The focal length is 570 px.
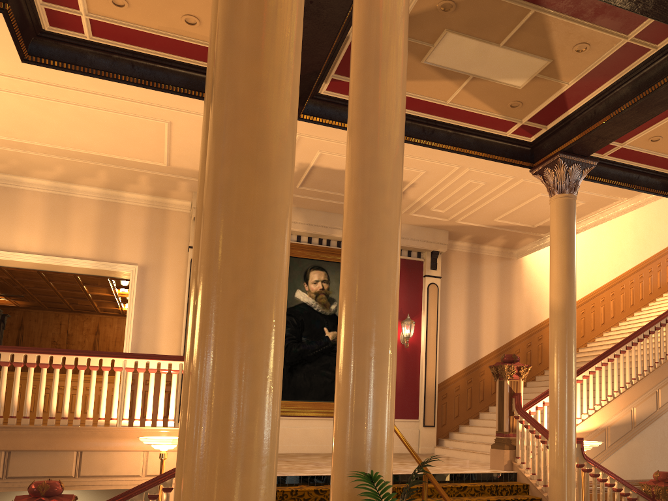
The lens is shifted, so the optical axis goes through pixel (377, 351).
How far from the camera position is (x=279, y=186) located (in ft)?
7.23

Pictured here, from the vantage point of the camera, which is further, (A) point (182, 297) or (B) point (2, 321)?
(B) point (2, 321)

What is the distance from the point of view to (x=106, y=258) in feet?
34.1

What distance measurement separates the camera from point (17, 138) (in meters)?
8.55

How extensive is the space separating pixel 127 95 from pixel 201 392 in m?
6.80

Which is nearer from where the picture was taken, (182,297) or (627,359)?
(627,359)

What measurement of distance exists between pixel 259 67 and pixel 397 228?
4.30ft

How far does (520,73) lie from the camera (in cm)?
642

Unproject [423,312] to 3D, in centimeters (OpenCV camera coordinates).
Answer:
(96, -85, 1229)

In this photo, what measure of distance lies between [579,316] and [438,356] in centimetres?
427

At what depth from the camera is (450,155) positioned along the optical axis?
28.7 ft

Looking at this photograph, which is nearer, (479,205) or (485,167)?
(485,167)

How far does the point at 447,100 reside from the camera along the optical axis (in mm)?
7011

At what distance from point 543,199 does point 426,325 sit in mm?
3460

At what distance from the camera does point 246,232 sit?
2116mm

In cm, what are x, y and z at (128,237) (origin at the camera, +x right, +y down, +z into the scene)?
(-468, -213, 1056)

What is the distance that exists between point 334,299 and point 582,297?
656 cm

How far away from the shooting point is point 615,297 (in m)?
14.6

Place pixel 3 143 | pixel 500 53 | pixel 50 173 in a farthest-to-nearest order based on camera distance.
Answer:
pixel 50 173, pixel 3 143, pixel 500 53

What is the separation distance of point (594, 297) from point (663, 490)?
7420 mm

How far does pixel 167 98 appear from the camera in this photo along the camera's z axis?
733cm

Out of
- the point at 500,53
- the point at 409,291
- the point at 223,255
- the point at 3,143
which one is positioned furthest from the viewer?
the point at 409,291

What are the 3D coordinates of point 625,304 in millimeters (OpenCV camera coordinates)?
(6393, -1208, 14703)
